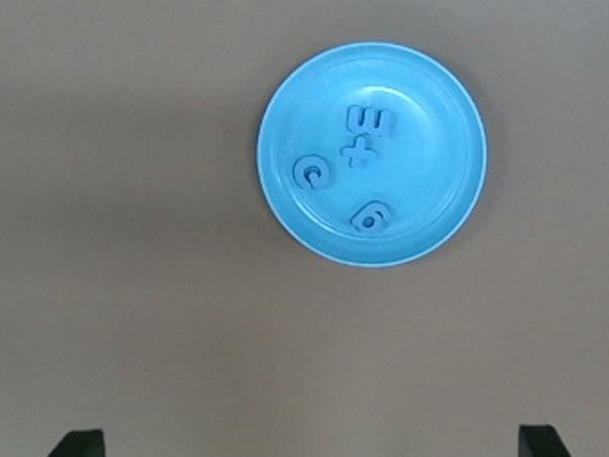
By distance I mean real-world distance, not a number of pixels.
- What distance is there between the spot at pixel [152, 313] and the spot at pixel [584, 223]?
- 41.3 centimetres
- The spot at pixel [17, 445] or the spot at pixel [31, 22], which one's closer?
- the spot at pixel [31, 22]
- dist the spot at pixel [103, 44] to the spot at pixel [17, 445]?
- 42.2 centimetres
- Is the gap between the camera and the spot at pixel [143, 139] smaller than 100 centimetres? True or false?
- true
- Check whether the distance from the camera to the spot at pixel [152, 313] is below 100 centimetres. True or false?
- true
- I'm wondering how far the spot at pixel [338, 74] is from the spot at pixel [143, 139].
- 18.7 centimetres
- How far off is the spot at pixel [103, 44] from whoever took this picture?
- 61.6 centimetres
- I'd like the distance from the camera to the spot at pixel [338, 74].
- 59.3 centimetres
